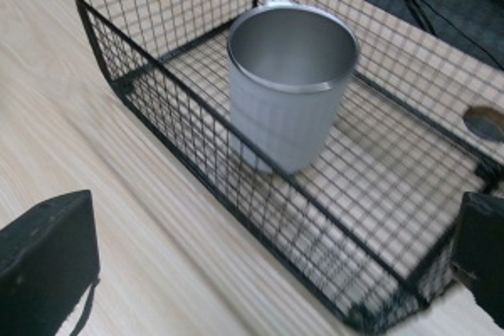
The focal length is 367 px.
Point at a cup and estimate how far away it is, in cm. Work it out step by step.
Position in the image: (290, 103)
Opposite edges: (231, 61), (340, 105)
Size in the image = √((340 - 231)² + (105 - 61)²) = 118 px
Real size ≈ 7.7 cm
Distance = focal length × real size / size in the image = 367 × 7.7 / 118 = 23.9 cm
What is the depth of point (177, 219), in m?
0.291
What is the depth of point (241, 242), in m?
0.281
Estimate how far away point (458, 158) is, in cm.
32.6
